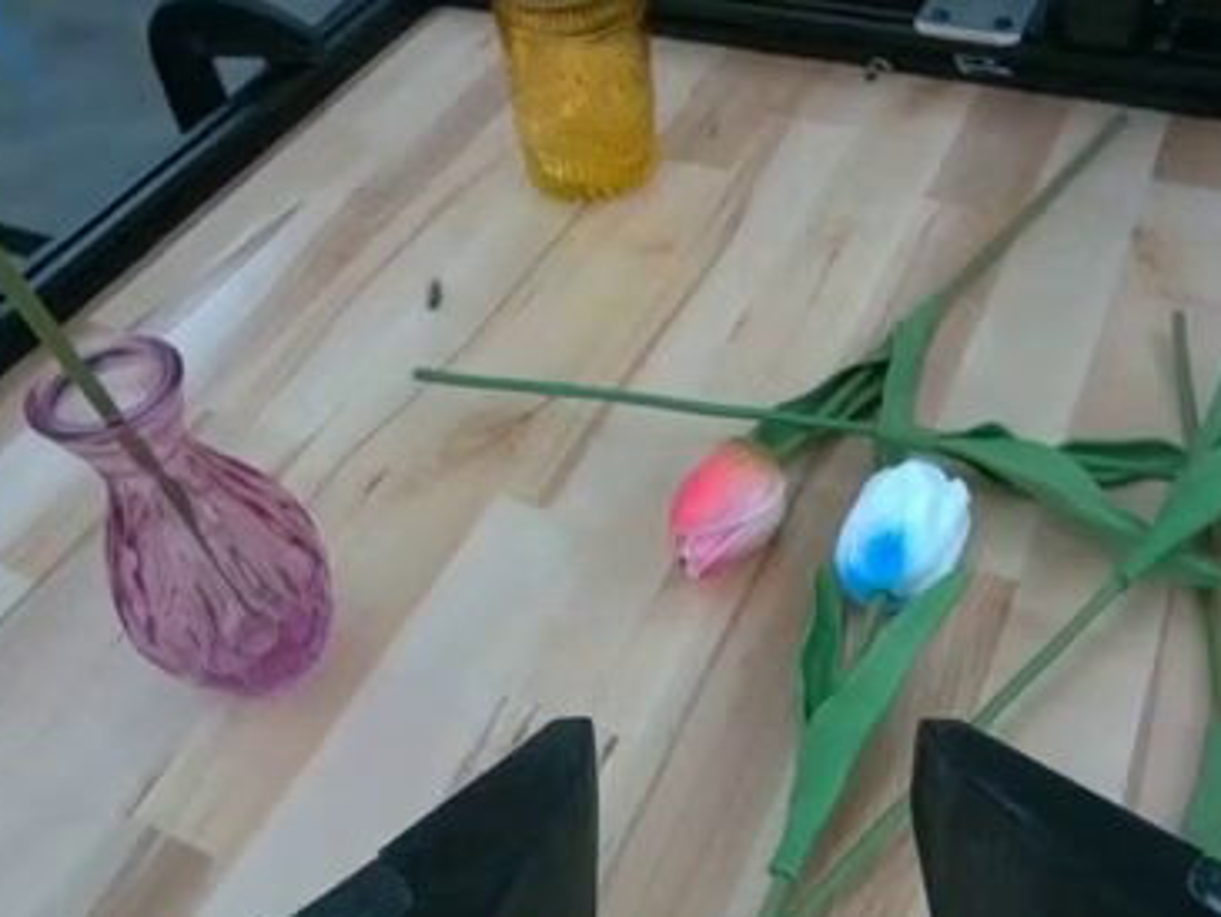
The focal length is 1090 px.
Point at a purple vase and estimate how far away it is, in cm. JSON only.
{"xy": [192, 533], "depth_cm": 28.9}
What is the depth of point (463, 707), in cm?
32.9
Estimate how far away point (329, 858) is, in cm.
30.2
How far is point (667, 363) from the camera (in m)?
0.418
